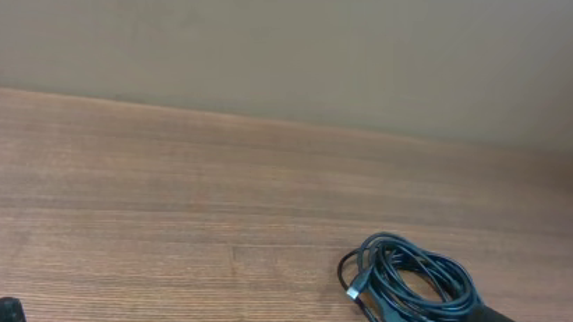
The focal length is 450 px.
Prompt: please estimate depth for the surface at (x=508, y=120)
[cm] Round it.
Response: 76 centimetres from the camera.

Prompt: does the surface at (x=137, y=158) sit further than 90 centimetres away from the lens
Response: no

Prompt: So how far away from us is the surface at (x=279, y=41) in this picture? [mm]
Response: The camera is 608 millimetres from the surface at (x=279, y=41).

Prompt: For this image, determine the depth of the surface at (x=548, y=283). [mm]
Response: It's about 453 millimetres away.

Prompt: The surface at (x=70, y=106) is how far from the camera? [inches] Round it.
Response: Approximately 21 inches.

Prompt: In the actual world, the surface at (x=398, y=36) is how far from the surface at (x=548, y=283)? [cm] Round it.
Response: Roughly 36 centimetres in a straight line.

